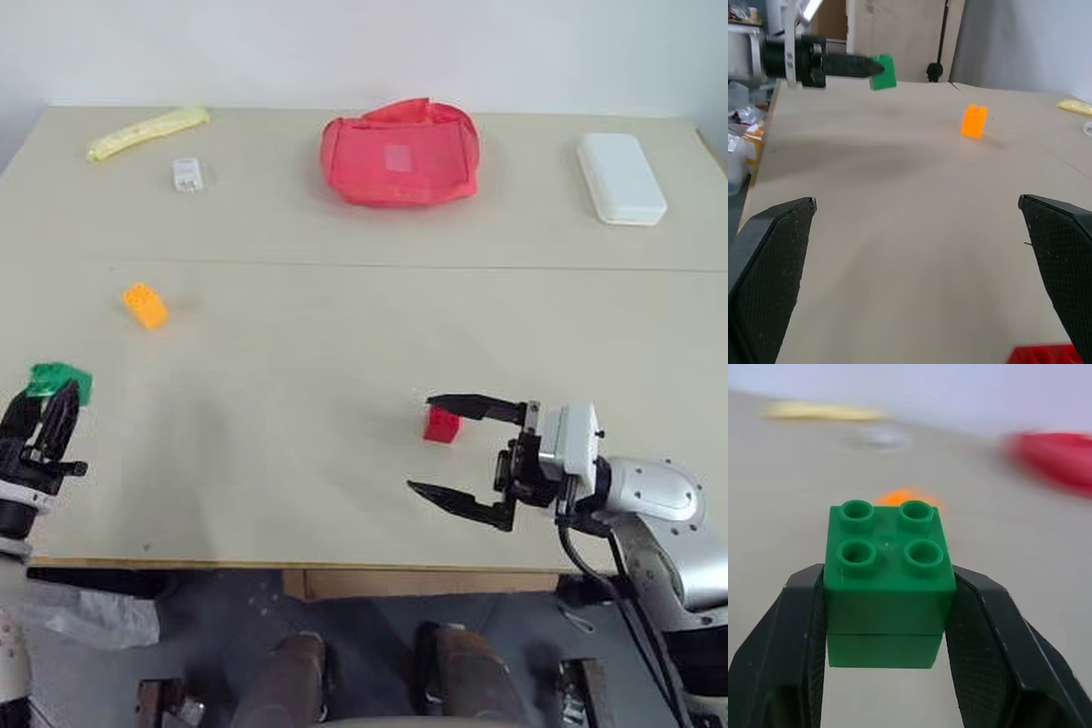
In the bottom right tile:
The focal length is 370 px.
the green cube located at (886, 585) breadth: 0.030 m
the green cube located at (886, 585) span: 0.046 m
